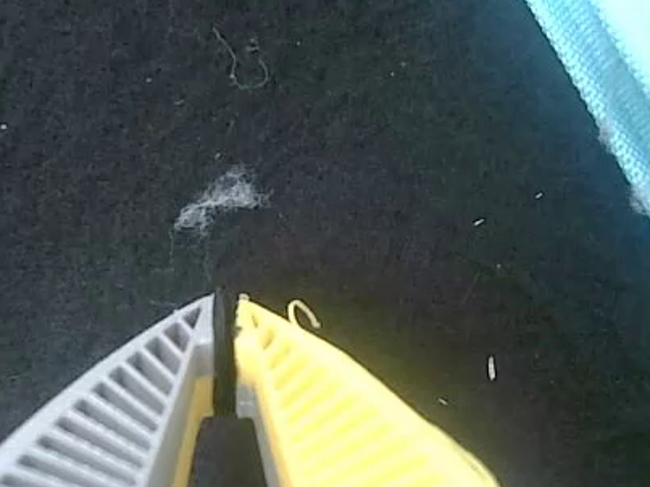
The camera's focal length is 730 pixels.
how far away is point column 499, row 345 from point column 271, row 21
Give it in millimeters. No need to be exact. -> 100
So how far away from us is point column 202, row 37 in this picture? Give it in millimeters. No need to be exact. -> 184
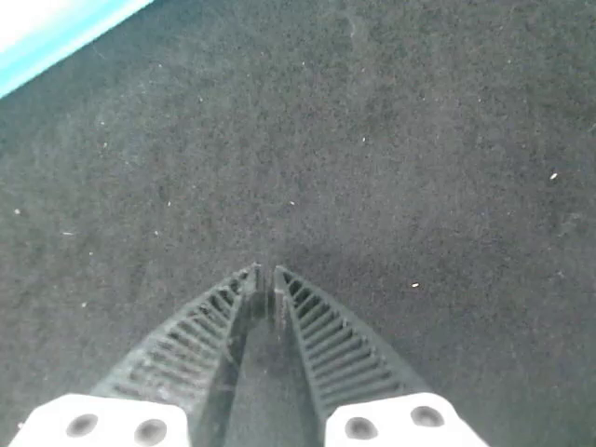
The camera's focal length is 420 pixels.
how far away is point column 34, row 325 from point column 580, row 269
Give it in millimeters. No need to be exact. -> 198
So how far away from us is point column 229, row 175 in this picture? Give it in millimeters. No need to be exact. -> 158
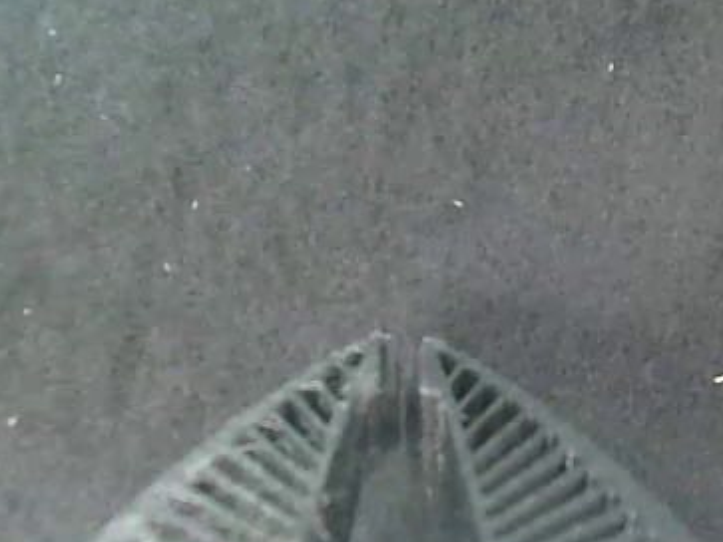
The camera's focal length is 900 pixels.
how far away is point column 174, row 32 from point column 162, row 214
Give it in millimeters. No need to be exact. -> 32
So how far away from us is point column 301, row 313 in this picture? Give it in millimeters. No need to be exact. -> 155
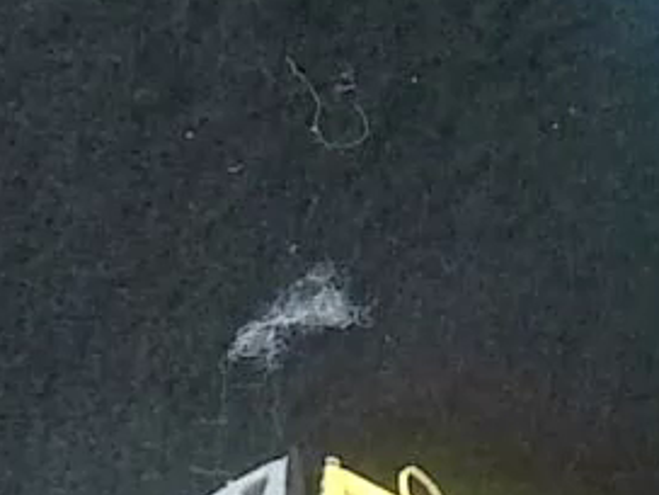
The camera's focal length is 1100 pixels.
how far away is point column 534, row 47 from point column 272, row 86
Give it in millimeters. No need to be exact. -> 45
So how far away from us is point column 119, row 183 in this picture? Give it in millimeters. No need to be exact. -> 188
